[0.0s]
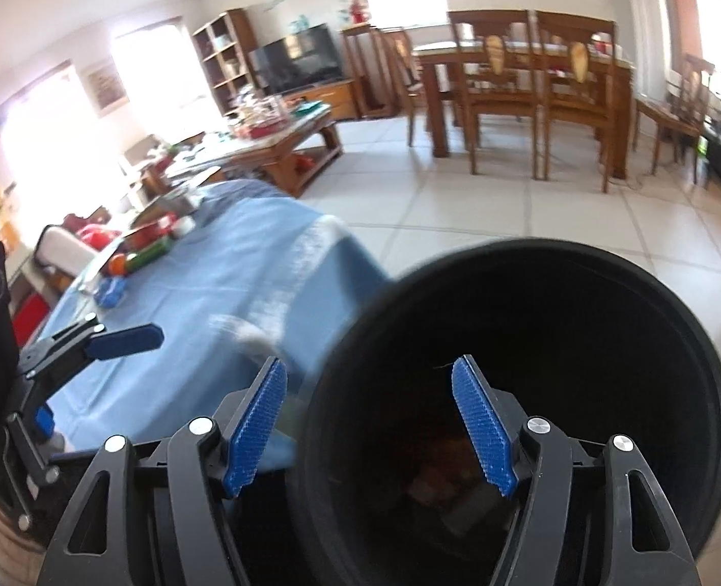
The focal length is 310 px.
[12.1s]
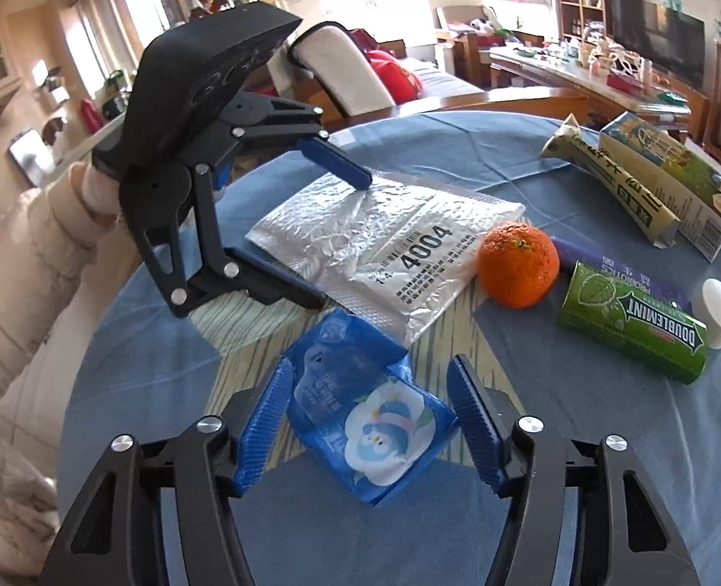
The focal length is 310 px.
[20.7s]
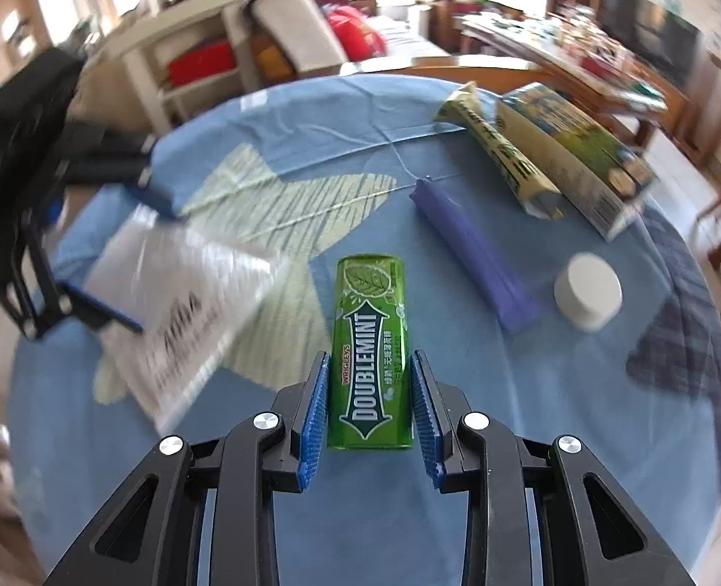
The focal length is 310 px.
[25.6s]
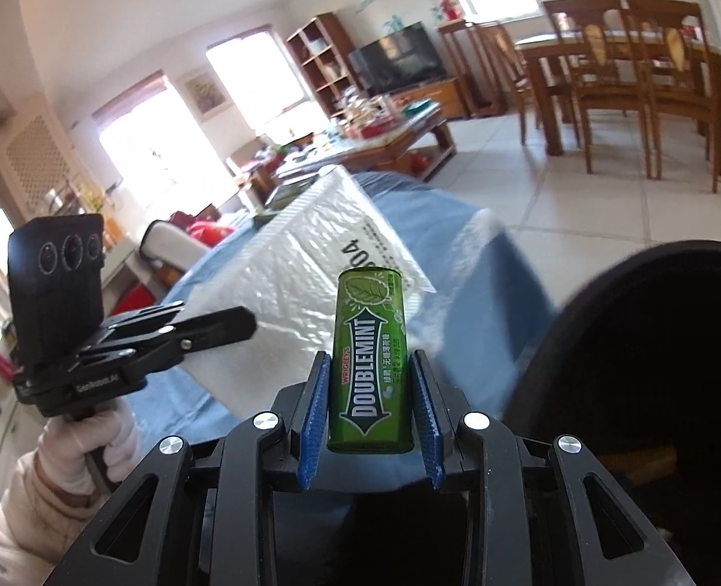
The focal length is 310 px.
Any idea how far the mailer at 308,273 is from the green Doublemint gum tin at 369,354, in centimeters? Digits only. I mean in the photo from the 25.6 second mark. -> 6.5
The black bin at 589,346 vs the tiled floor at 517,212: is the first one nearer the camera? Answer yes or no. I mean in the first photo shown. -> Yes.
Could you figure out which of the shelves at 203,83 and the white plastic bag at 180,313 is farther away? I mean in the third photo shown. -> shelves
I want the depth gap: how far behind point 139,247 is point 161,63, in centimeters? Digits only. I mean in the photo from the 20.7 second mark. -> 56.9
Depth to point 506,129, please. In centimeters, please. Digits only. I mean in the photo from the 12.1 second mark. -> 23.3
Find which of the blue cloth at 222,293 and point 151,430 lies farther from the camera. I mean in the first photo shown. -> blue cloth at 222,293
